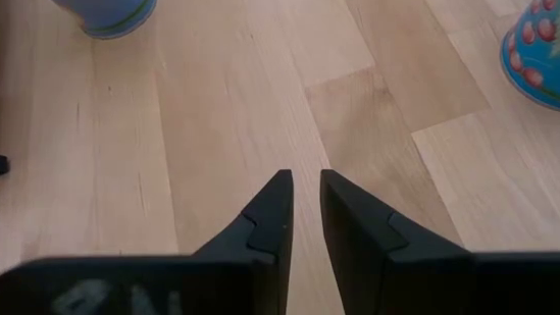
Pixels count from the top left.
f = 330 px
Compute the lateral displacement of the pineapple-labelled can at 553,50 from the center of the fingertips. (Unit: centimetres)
11.9 centimetres right
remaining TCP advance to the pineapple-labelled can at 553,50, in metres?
0.063 metres
